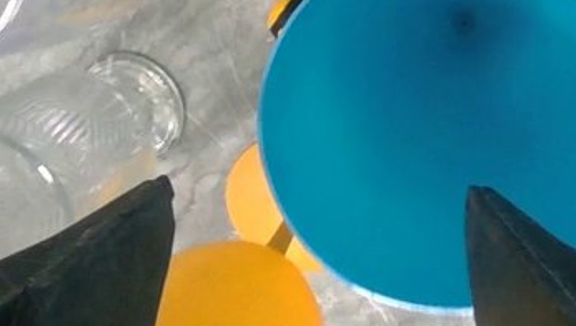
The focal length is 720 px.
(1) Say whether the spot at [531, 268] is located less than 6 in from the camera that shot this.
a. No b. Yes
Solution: b
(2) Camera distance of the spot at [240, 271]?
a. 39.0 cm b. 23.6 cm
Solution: b
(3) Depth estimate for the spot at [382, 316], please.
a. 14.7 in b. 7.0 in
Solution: a
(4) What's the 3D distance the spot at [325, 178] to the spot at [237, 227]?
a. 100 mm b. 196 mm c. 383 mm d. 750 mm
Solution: b
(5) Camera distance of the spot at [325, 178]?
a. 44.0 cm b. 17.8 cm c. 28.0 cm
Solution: b
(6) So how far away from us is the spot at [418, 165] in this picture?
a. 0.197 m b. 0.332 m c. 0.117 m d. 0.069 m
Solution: a
